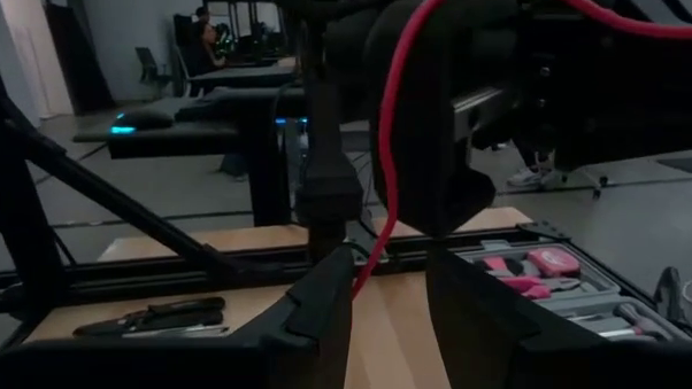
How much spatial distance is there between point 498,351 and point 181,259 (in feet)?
1.79

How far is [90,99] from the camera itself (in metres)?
4.75

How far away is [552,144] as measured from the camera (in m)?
0.13

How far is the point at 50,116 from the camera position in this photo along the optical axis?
15.363 feet

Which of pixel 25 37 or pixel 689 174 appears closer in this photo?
pixel 689 174

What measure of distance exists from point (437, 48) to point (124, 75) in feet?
18.34

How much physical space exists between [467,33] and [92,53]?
5.75 meters

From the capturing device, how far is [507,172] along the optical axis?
3268mm

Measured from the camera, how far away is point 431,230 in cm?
10.9

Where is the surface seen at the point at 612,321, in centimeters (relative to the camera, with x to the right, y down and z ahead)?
(29.5, 14.1, 40.2)

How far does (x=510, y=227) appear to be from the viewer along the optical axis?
612 mm

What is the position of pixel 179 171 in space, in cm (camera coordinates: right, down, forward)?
(-150.2, -20.8, 340.4)

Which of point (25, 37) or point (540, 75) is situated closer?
point (540, 75)

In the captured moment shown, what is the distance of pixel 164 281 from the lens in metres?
0.49

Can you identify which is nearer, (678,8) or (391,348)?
(678,8)

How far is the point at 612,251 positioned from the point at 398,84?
8.095 feet

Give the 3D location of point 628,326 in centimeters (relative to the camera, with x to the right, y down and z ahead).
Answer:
(30.6, 14.3, 39.2)

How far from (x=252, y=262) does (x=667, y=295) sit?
526 mm

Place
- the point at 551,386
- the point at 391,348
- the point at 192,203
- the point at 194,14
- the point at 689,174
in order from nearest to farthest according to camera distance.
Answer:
the point at 551,386 → the point at 391,348 → the point at 192,203 → the point at 689,174 → the point at 194,14

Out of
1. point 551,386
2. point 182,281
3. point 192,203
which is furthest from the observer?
point 192,203

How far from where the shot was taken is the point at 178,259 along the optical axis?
0.54 metres

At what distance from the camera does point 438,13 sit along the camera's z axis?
8.5 cm

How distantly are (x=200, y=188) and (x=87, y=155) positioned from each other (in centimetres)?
158.8
